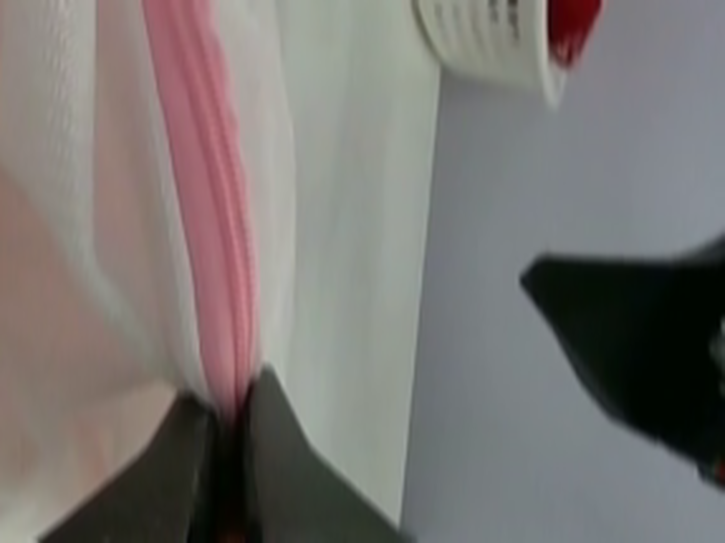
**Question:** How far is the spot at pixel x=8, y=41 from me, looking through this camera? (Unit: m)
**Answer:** 0.132 m

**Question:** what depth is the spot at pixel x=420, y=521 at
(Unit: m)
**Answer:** 0.826 m

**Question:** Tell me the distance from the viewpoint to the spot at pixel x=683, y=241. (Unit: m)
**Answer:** 0.783 m

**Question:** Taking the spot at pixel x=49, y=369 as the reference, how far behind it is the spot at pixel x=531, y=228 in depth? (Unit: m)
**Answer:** 0.655 m

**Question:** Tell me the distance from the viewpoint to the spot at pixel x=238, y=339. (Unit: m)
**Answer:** 0.125 m

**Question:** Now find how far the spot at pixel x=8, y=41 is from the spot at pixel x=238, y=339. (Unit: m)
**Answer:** 0.053 m

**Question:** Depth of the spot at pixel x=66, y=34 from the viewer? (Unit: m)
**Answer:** 0.127 m

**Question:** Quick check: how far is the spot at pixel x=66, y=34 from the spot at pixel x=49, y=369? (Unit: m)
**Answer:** 0.056 m

